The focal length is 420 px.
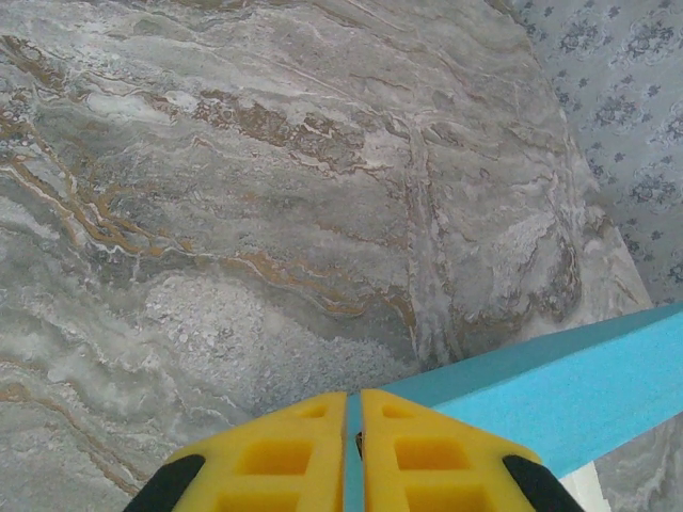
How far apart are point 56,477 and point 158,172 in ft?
0.463

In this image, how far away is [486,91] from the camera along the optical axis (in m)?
0.440

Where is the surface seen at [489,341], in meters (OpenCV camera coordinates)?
(0.109, 0.065, 0.320)

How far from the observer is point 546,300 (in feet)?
1.246

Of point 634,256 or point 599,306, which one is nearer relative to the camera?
point 599,306

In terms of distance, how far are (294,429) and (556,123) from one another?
21.82 inches

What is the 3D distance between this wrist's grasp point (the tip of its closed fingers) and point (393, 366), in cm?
17.5

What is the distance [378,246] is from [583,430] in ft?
0.600

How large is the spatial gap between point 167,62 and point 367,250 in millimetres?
164

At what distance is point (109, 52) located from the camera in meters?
0.221

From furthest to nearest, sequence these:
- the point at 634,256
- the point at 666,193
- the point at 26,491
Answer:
the point at 634,256 → the point at 666,193 → the point at 26,491

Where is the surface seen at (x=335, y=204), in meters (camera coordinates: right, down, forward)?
(-0.007, -0.034, 0.276)

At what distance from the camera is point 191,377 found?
19.5 centimetres

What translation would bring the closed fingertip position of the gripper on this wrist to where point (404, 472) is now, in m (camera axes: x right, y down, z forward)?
(0.007, -0.005, -0.034)

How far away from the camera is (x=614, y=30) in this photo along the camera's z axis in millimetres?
542

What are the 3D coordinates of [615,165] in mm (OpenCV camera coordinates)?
(371, -126, 573)

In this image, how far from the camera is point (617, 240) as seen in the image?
1.666ft

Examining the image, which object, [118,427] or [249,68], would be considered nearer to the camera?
[118,427]

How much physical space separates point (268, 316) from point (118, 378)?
0.076 meters

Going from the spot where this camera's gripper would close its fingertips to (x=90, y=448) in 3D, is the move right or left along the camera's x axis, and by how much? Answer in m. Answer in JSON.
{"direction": "left", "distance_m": 0.104}

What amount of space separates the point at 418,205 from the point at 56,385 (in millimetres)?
249

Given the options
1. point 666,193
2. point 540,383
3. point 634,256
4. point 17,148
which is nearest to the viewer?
point 540,383

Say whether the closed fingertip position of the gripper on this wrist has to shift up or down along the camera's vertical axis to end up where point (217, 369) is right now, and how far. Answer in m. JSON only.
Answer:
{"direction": "down", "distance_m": 0.020}

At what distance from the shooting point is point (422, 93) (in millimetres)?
372

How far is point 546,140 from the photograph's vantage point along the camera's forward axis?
484 mm

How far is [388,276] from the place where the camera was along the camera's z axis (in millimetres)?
282

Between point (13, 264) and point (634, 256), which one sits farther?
point (634, 256)
